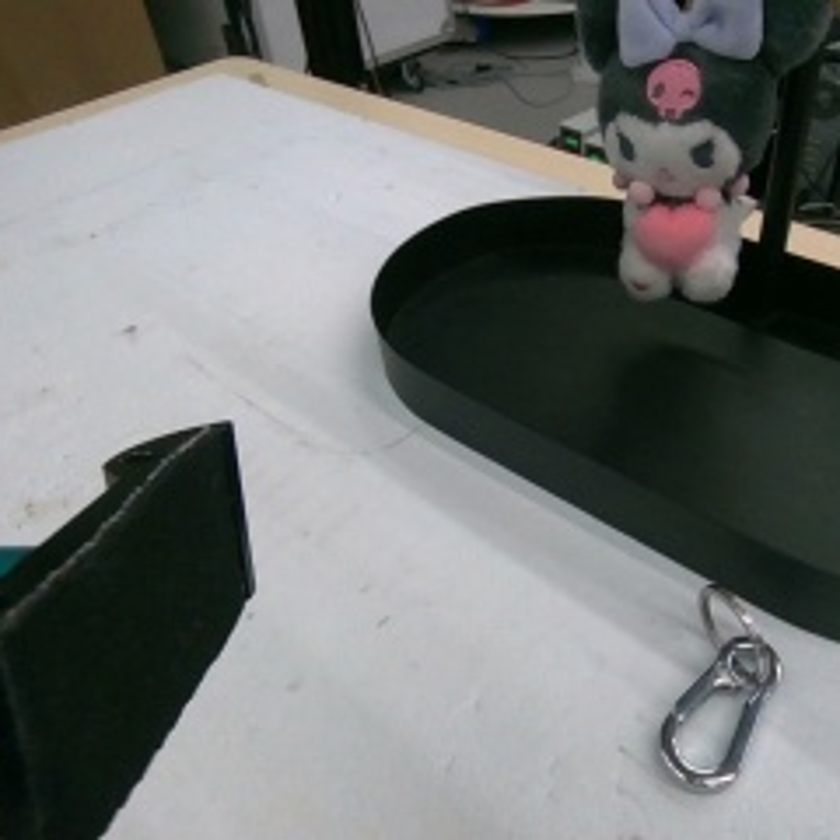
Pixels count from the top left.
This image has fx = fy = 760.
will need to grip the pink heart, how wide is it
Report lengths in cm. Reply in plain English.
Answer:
The real width of the pink heart is roughly 2.6 cm.
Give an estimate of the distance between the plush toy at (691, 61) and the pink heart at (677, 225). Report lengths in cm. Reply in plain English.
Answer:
Between the plush toy at (691, 61) and the pink heart at (677, 225), the distance is 5.8 cm.
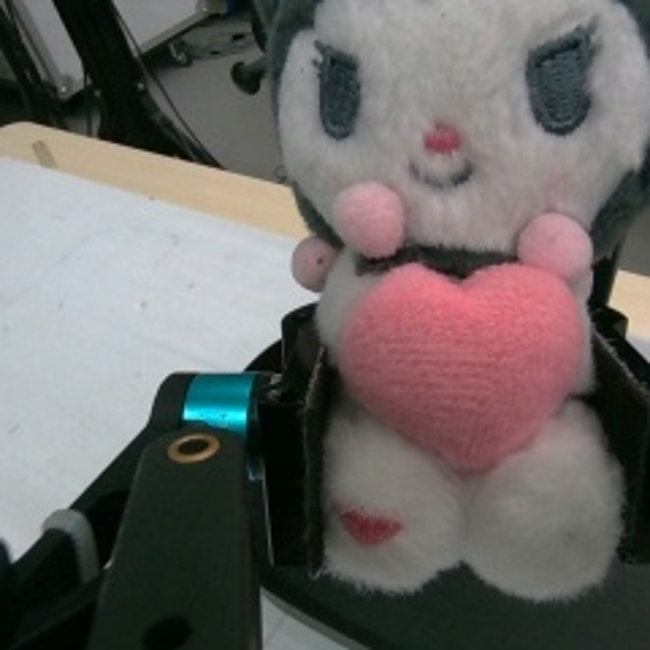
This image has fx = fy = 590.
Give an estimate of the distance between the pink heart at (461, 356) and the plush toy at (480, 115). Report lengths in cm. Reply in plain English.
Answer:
Between the pink heart at (461, 356) and the plush toy at (480, 115), the distance is 2.9 cm.
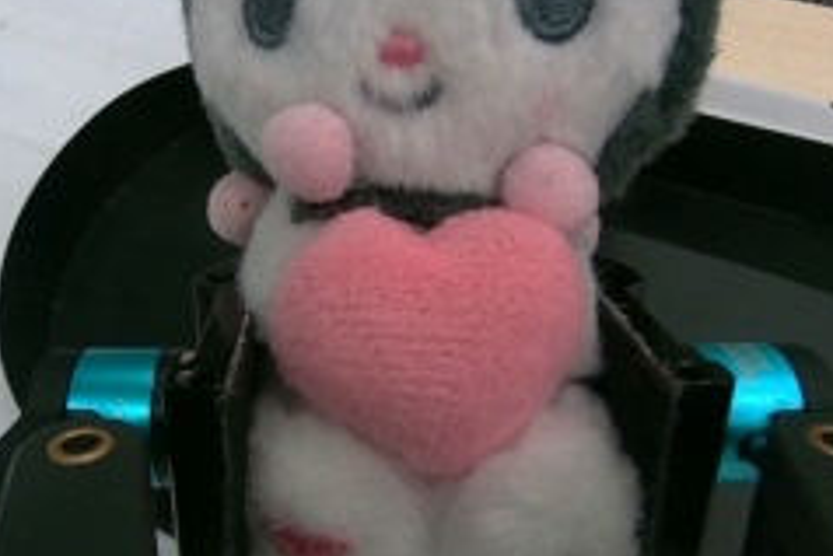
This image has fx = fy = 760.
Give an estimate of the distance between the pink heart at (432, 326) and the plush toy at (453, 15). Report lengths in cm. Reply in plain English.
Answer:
Between the pink heart at (432, 326) and the plush toy at (453, 15), the distance is 3.0 cm.
